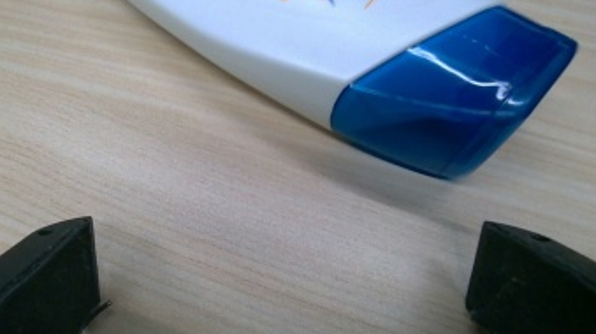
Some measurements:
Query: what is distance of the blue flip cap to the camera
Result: The depth is 90 millimeters.
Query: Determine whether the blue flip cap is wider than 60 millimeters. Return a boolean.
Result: false
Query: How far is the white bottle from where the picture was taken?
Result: 89 millimeters, roughly.
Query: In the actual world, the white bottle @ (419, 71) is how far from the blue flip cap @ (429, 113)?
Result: My estimate is 10 millimeters.
